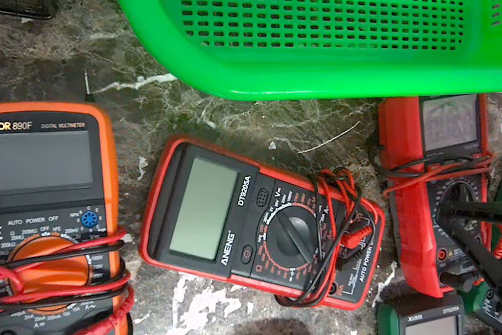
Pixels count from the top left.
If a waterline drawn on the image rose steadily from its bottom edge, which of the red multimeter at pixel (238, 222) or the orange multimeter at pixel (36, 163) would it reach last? the orange multimeter
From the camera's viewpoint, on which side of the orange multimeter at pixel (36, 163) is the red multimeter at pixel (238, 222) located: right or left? right
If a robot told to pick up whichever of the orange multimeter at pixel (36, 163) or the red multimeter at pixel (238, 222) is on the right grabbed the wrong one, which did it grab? the orange multimeter
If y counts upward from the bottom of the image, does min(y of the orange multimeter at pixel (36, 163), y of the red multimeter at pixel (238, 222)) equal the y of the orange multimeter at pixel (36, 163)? no
